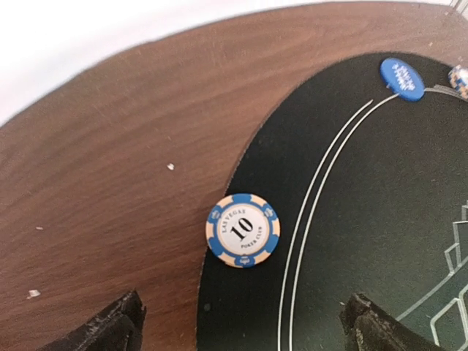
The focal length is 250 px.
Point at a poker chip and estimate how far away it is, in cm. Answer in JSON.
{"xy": [243, 223], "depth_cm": 13.2}
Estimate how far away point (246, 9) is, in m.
0.21
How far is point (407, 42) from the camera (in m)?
0.21
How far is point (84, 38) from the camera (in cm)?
16.5
